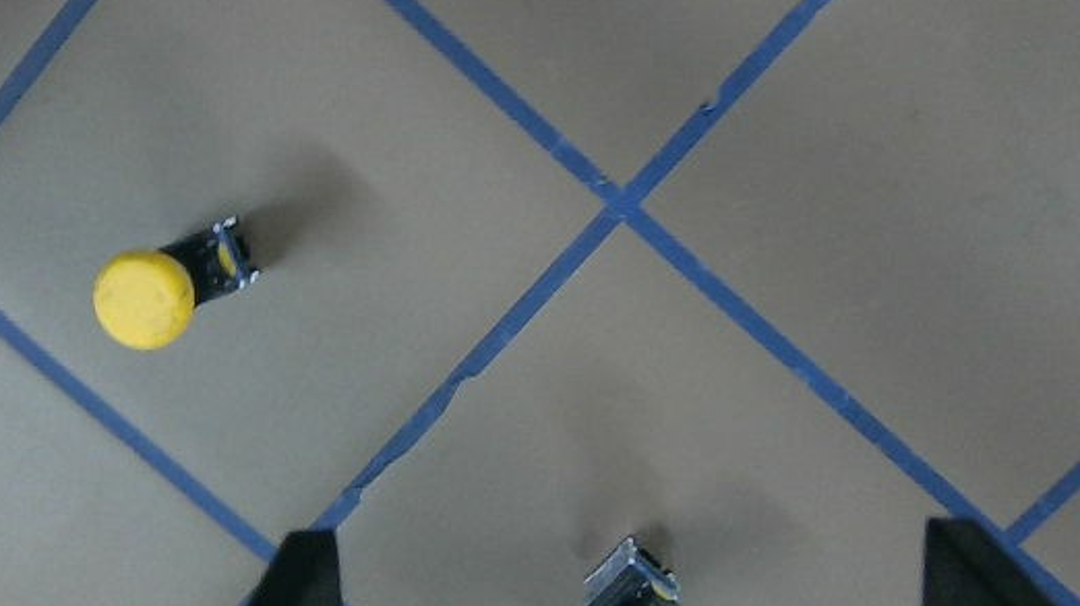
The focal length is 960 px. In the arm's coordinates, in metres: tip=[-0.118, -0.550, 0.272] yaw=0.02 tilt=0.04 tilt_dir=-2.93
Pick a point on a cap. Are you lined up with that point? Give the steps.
Cap: at (143, 298)
Where the gripper would land: (608, 256)
Offset right in the image ≈ -0.177 m
Offset up in the image ≈ -0.001 m
Image right, in the arm's axes = (cos(yaw), sin(yaw)) = (cos(0.02), sin(0.02)) = (1.000, 0.020)
Image up, in the arm's axes = (-sin(yaw), cos(yaw)) = (-0.020, 1.000)
Move = offset right × image right + offset up × image up = -0.177 × (1.000, 0.020) + (-0.001) × (-0.020, 1.000) = (-0.177, -0.005) m
New position = tip + move = (-0.118, -0.550) + (-0.177, -0.005) = (-0.295, -0.555) m
Distance to move = √((-0.177)² + (-0.005)²) = 0.177 m
Lined up (within 0.02 m)? 0.177 ≥ 0.02, so no
